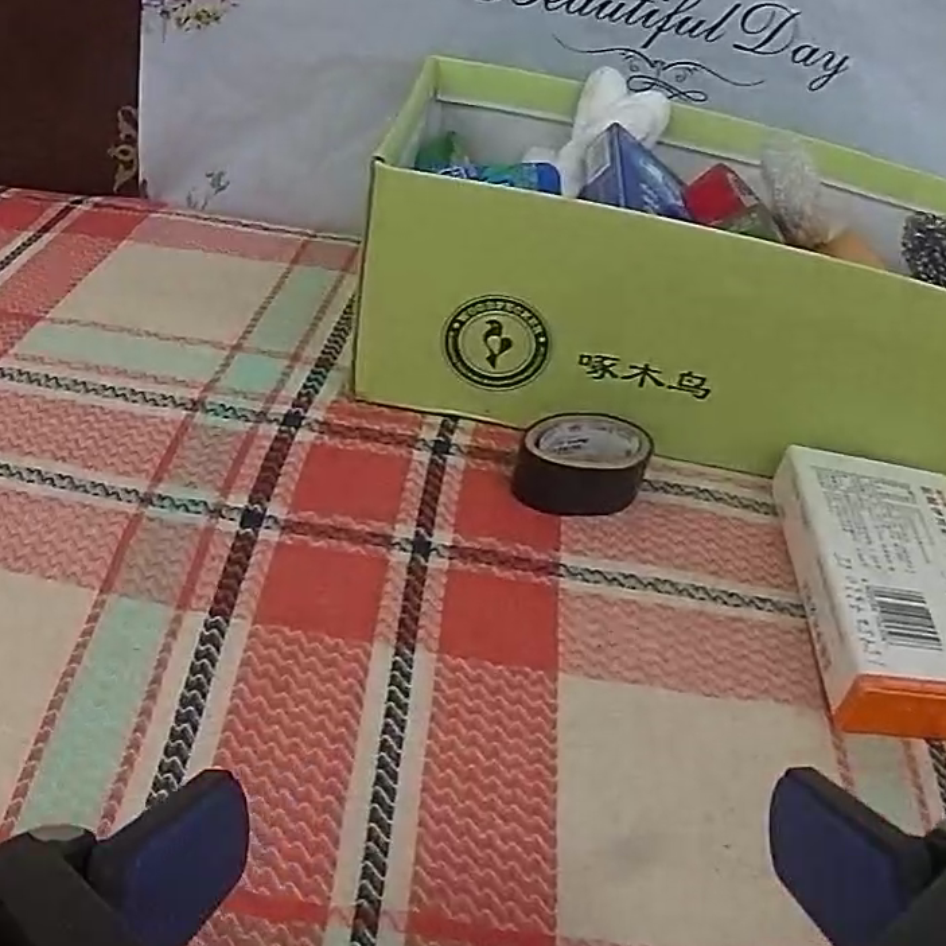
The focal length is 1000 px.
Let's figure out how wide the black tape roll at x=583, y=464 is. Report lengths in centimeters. 4.2 centimeters
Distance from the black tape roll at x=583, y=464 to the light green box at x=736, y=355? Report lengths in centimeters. 6.6 centimeters
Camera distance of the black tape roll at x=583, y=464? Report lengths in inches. 12.0 inches
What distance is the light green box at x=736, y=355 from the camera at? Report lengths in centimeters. 32.1 centimeters
